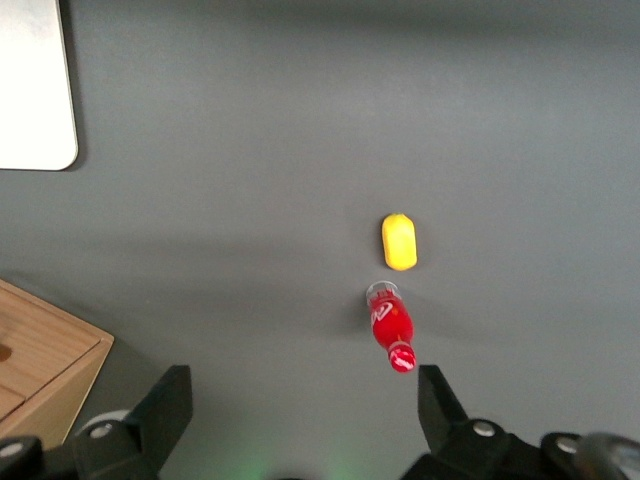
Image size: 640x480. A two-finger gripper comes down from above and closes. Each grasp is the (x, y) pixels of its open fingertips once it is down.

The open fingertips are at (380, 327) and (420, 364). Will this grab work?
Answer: Yes

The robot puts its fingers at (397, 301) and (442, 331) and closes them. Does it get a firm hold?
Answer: No

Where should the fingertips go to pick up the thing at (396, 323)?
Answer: [[371, 336], [425, 353]]

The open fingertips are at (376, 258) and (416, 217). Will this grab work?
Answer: Yes

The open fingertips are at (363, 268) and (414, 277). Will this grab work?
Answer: No

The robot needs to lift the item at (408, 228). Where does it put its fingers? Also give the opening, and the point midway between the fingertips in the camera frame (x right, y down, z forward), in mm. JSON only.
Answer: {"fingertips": [[375, 242], [418, 237]], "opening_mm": 63, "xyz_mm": [105, 0, 562]}

